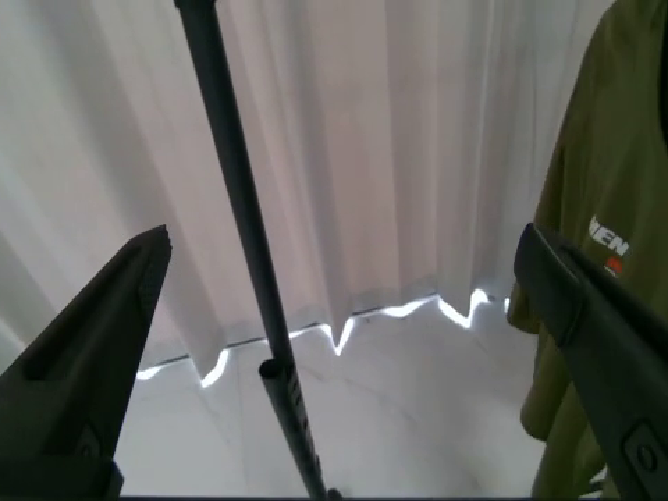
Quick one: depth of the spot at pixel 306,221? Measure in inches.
46.3
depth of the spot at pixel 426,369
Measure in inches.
50.7
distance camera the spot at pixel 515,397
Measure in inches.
47.7
